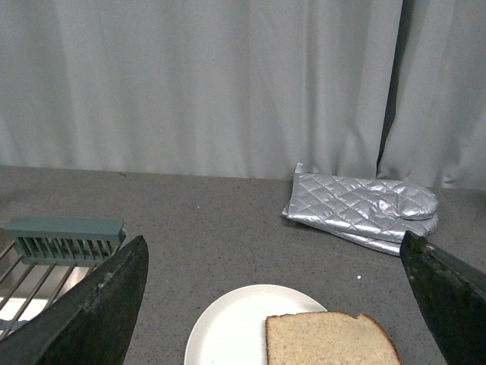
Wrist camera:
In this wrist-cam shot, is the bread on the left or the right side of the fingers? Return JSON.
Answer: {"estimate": "right"}
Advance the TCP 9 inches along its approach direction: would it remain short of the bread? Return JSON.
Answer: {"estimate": false}
